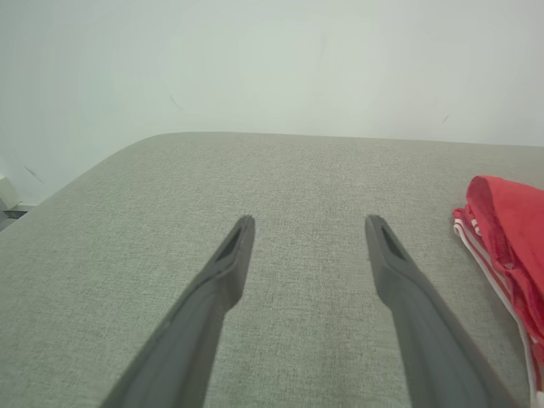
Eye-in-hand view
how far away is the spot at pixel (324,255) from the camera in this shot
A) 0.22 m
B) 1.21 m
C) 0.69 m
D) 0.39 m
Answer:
A
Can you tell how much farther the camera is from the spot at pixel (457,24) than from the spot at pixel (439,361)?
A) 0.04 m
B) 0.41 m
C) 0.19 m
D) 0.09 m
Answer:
B
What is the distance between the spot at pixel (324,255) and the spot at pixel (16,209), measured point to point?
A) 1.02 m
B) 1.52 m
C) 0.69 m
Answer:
A
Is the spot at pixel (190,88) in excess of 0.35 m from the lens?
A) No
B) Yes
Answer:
B
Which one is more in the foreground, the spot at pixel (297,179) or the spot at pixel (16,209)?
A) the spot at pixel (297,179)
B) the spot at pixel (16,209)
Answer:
A
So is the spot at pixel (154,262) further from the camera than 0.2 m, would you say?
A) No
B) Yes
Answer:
B
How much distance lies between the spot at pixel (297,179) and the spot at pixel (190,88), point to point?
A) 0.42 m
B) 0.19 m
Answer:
A
